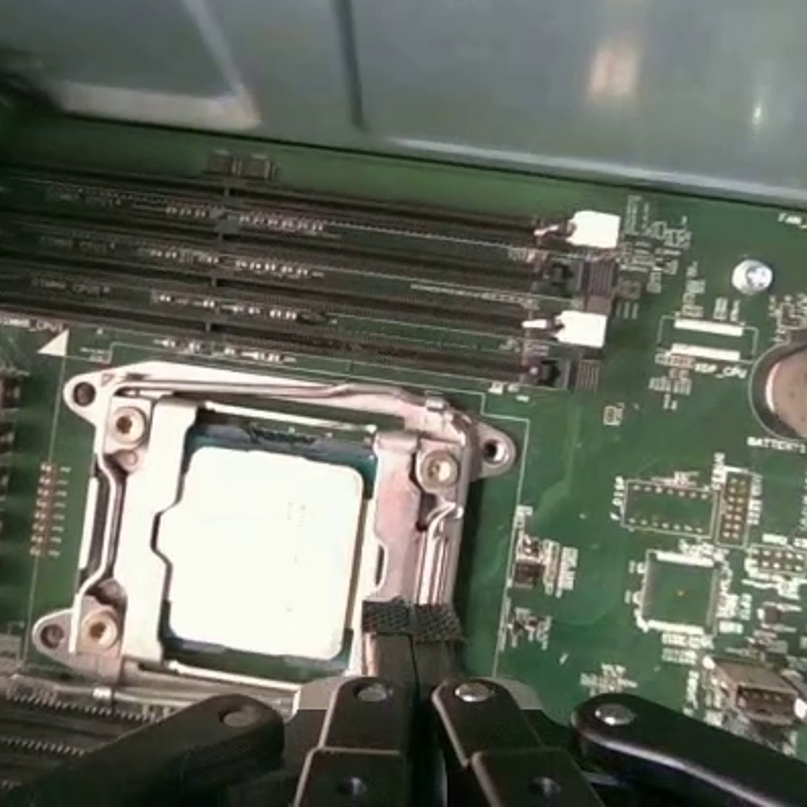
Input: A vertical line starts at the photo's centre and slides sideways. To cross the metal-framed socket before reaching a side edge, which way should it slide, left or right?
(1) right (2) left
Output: 2
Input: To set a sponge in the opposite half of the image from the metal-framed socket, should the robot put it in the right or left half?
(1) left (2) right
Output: 2
